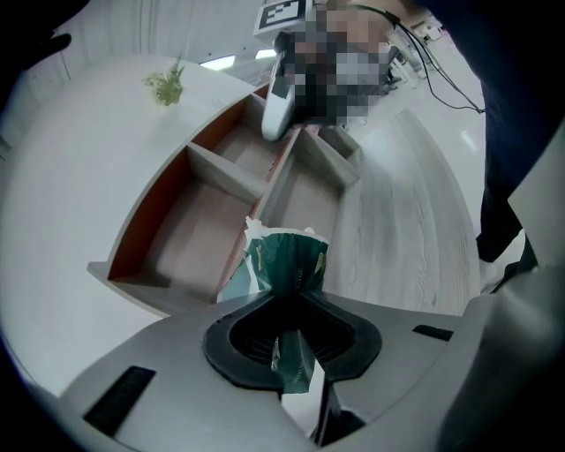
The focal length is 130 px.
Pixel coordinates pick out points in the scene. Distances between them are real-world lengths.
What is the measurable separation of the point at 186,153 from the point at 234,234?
237mm

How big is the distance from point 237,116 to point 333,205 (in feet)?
1.726

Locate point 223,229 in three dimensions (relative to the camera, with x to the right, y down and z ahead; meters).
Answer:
(-0.170, 0.013, 0.350)

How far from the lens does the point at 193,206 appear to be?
32.2 cm

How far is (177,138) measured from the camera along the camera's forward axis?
320mm

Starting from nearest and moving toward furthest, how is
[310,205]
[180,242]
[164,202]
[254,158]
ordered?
1. [164,202]
2. [180,242]
3. [254,158]
4. [310,205]

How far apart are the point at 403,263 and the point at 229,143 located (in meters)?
0.635

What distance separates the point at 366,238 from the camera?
15.44 inches

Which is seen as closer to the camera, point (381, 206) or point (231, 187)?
point (231, 187)

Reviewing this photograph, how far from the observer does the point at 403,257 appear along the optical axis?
0.876 feet

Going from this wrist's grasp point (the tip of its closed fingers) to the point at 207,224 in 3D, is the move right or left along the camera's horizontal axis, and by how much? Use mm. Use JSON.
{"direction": "left", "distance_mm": 217}

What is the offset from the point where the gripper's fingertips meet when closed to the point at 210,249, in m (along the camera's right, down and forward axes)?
(-0.205, 0.010, 0.213)

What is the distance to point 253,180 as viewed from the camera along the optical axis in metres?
0.282

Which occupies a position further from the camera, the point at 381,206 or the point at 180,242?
the point at 381,206

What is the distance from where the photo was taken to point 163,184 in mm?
211

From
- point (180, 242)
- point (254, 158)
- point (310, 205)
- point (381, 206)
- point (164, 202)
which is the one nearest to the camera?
point (164, 202)

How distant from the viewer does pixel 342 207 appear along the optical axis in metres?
0.561

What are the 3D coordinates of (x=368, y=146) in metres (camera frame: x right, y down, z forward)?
(0.416, -0.393, 0.546)

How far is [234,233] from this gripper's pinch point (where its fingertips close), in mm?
296

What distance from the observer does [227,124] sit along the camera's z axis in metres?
0.345

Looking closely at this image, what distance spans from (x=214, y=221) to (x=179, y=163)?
0.559 ft

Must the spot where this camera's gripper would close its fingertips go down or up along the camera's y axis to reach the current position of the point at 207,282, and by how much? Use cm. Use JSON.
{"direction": "down", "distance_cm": 9.3}

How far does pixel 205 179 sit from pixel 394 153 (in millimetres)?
675

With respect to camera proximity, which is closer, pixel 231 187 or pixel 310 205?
pixel 231 187

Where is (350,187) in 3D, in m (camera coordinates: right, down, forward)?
(0.300, -0.175, 0.569)

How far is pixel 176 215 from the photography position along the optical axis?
29.5cm

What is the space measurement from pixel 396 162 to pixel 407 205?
196 mm
